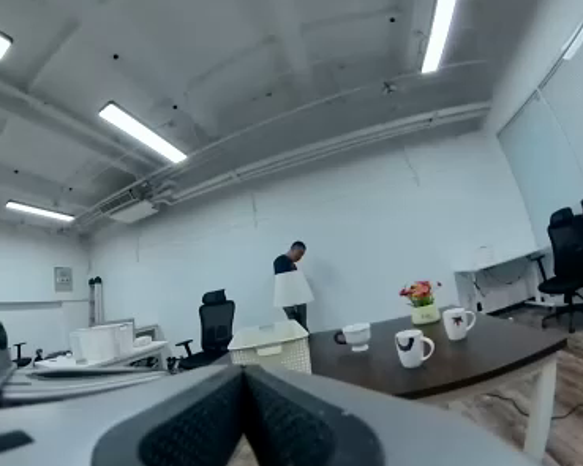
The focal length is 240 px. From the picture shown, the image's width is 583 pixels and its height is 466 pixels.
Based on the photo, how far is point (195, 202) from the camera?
4034 mm

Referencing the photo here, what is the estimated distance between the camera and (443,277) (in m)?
3.001

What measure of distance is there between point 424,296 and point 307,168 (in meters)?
3.022

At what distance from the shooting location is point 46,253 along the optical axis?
132.34 inches

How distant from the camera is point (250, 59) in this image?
260.7 cm

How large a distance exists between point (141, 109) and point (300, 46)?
225.0cm

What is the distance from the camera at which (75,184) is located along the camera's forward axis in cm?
312.4

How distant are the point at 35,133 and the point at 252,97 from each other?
3102 millimetres

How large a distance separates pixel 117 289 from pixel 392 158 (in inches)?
223.92

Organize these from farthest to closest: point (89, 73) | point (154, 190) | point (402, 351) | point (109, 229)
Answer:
point (109, 229) → point (154, 190) → point (89, 73) → point (402, 351)

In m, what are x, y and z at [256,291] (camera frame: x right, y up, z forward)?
(-0.511, -0.887, 3.489)

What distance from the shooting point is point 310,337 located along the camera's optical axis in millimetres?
1204

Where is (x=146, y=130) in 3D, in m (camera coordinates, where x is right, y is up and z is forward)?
(-1.435, 1.082, 2.030)

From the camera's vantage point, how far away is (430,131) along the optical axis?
11.111 ft

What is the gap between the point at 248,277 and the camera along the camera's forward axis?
11.664 ft

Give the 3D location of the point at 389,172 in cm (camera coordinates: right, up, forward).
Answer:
(144.1, 87.4, 342.1)

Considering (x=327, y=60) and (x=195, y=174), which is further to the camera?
(x=195, y=174)

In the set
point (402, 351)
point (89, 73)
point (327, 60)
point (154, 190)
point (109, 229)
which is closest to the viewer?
point (402, 351)

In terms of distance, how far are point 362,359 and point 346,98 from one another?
3554mm

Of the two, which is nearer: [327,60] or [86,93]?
[86,93]

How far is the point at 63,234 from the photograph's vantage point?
3876 mm

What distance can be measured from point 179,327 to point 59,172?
3412mm

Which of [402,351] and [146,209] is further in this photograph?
[146,209]
